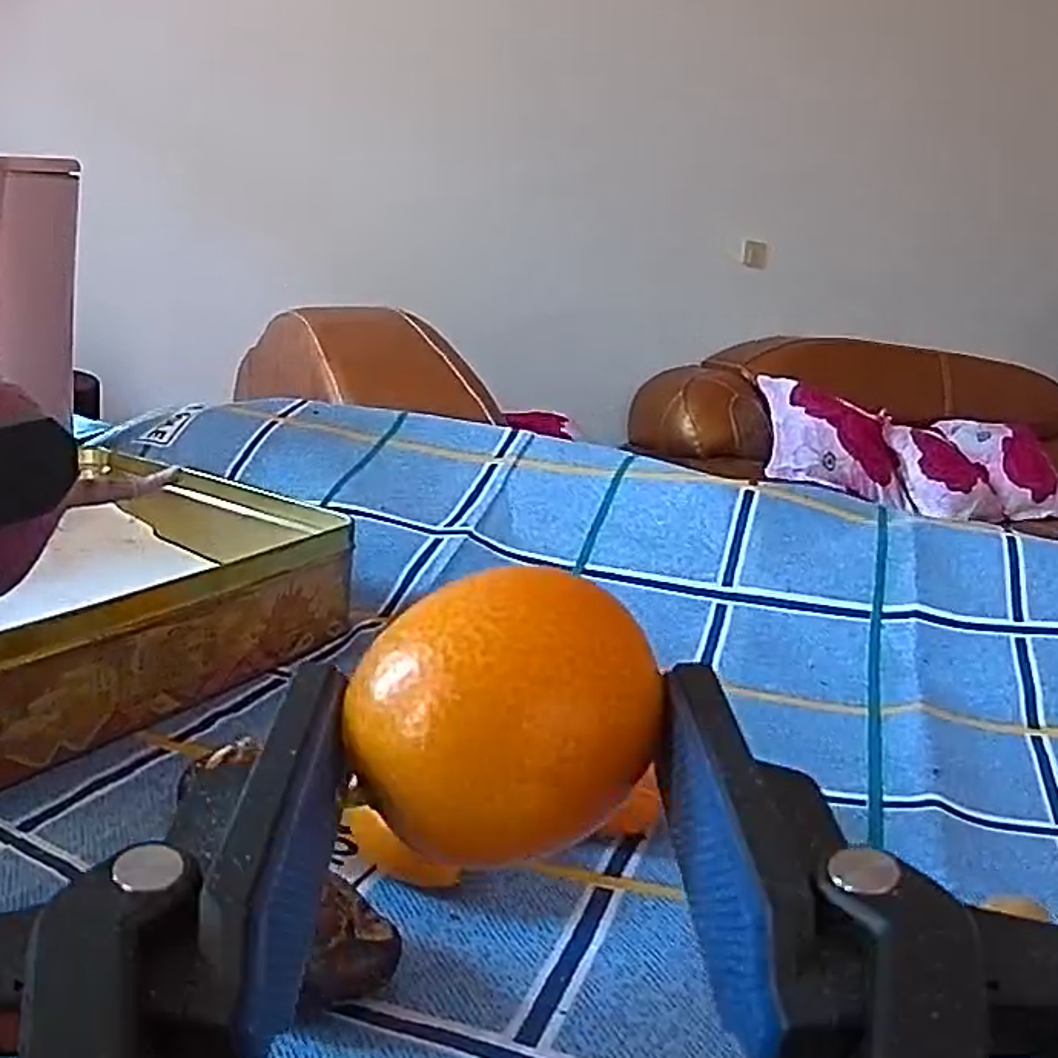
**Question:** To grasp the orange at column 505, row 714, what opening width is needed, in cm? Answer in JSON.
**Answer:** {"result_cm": 3.7}

